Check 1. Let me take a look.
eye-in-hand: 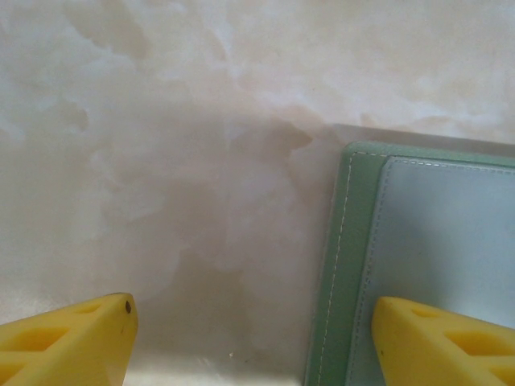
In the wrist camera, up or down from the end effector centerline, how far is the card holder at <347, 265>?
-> 1.2 cm up
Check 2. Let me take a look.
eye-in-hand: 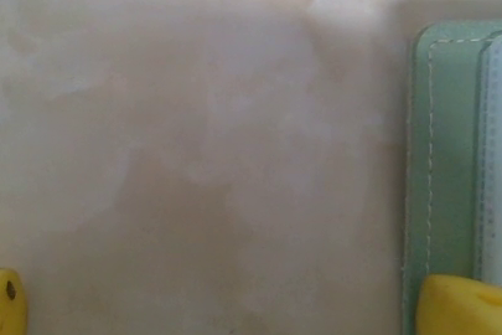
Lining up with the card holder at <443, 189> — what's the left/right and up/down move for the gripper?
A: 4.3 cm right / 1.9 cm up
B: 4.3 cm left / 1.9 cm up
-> A
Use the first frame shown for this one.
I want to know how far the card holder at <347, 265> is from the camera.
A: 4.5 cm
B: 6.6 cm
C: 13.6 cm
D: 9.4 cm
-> D
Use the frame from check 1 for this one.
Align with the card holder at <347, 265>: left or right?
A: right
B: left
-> A
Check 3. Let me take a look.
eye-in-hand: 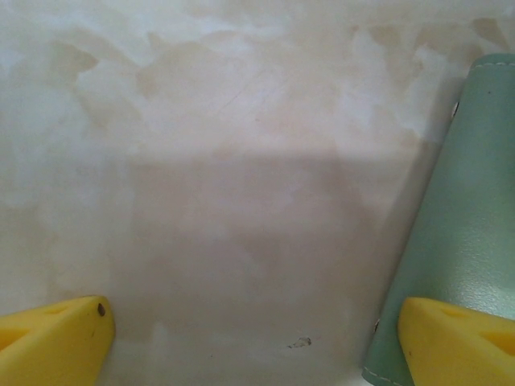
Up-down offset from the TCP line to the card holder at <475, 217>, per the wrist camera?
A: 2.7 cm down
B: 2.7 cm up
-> B
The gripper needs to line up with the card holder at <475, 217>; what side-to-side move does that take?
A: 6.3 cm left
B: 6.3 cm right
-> B
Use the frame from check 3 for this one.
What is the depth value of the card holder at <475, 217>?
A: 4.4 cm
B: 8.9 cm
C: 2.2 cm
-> B
